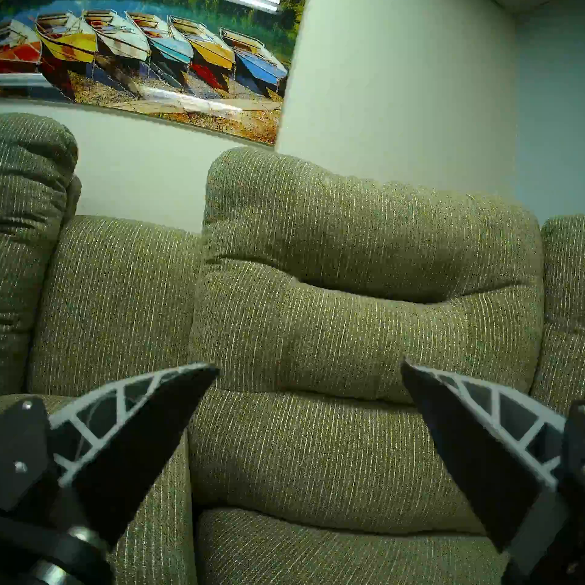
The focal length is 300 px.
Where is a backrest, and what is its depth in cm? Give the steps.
Pixel: (330, 276)
Edges: (334, 527), (385, 184)
Span in pixels = sqrt((385 - 334)**2 + (527 - 184)**2) = 347 px
Real span ~ 61.1 cm
Distance from the camera = focal length * real span / span in pixels = 300 * 61.1 / 347 = 52.8 cm
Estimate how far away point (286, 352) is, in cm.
50.2
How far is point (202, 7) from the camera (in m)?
0.78
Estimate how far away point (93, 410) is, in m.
0.07
